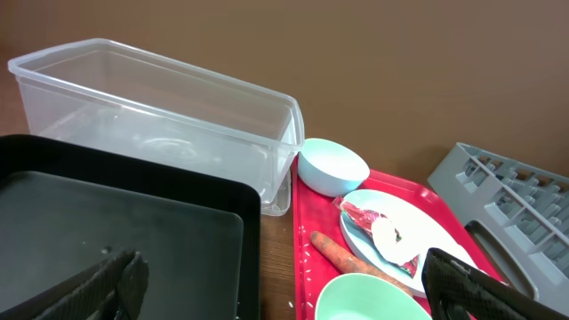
<question>the depth at the point at (276, 52) (millimetres)?</question>
<answer>550</answer>
<question>How far from the point at (536, 189) is the point at (155, 240) (millimetres)?</question>
<answer>771</answer>
<question>Not the pixel distance, the real one: how far is the point at (52, 270) from the point at (276, 52) (millimetres)?</question>
<answer>468</answer>
<question>Which is at less depth: the point at (155, 240) or the point at (321, 57)?</question>
<answer>point at (155, 240)</answer>
<question>Which of these is closer to the viewer: the point at (81, 17) or the point at (66, 103)?</question>
<answer>point at (66, 103)</answer>
<question>Say the depth of the point at (536, 189). [millimetres]</question>
<answer>633</answer>
<question>Give the depth of the point at (52, 270) relative to the camera. [millimetres]</question>
<answer>233</answer>
<question>How far are the point at (66, 103) and the point at (321, 57) from each other (millimetres)?</question>
<answer>417</answer>
